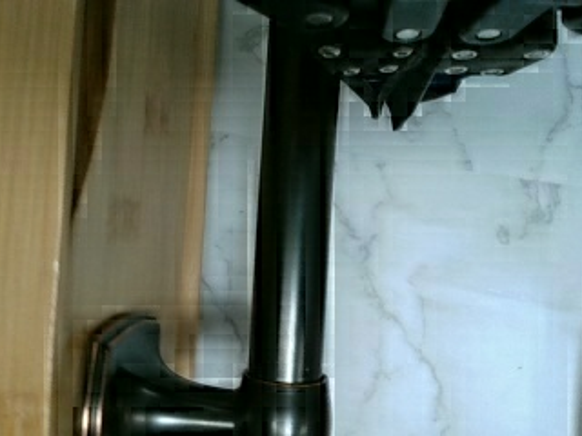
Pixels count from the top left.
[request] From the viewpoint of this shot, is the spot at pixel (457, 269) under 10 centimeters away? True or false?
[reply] false
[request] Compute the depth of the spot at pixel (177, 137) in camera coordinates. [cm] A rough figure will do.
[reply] Roughly 20 centimeters from the viewpoint.
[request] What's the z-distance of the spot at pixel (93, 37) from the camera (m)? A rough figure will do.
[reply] I'd say 0.12 meters.
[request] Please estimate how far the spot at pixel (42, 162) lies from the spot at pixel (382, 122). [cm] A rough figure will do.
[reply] It's about 15 centimeters.
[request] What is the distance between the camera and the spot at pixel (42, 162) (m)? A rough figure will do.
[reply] It's roughly 0.11 meters from the lens.
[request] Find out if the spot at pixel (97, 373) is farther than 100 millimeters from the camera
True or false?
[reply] true
